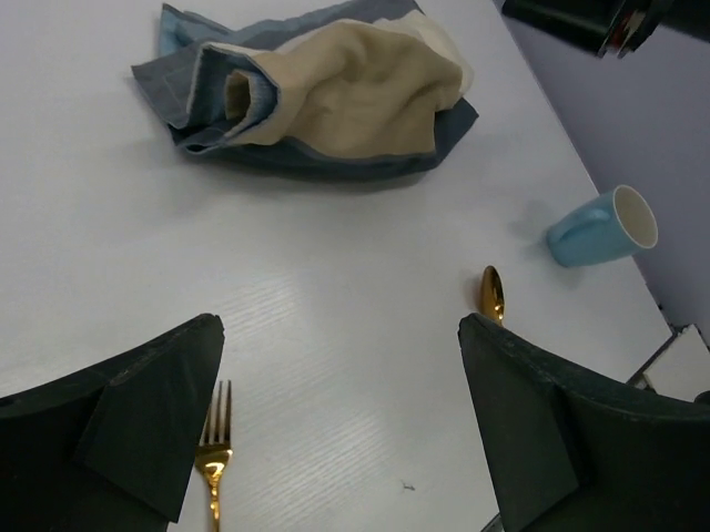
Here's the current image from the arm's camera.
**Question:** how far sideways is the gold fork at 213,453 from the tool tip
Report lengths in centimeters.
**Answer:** 9.4 to the left

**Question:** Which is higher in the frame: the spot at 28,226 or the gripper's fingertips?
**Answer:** the spot at 28,226

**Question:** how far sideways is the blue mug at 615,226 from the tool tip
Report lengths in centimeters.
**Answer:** 29.4 to the right

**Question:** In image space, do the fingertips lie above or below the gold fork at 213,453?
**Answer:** above

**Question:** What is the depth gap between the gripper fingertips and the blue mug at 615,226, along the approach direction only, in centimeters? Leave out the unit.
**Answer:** 26.1

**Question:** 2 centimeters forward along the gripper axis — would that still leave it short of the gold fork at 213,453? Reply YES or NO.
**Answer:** NO

